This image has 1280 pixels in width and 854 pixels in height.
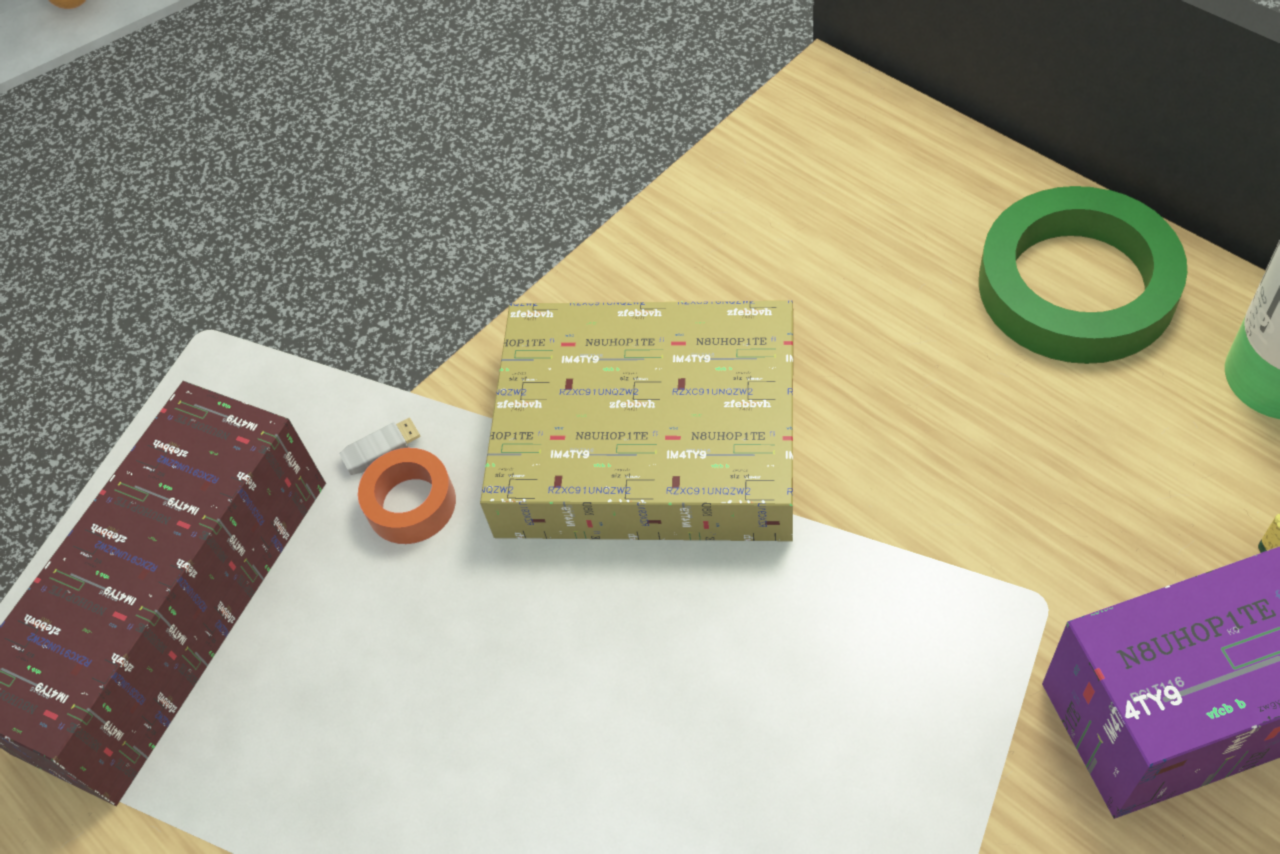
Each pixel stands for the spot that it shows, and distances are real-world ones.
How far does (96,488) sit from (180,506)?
0.408ft

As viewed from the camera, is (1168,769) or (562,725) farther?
(562,725)

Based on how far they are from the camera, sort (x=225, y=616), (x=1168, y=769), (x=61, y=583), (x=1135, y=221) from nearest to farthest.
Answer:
(x=1168, y=769), (x=61, y=583), (x=225, y=616), (x=1135, y=221)

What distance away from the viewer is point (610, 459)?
0.695 metres

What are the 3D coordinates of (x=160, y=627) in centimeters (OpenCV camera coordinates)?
(-23.3, 9.8, 64.8)

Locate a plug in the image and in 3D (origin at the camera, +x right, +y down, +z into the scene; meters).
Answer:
[378,445], at (-0.148, 0.010, 0.753)

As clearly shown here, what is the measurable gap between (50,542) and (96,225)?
1.240 metres

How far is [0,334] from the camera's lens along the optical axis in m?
1.767

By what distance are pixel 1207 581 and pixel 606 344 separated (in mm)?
328

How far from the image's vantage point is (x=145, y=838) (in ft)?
2.135

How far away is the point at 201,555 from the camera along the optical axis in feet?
2.169

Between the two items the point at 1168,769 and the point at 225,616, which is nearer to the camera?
the point at 1168,769

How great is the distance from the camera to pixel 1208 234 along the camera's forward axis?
0.795 m

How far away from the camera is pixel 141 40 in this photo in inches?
81.47

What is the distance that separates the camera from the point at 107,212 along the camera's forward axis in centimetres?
187.2

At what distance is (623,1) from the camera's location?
2008 millimetres

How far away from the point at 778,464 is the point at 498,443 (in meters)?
0.149

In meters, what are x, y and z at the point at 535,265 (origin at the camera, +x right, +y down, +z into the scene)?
(-0.137, -0.211, 1.742)
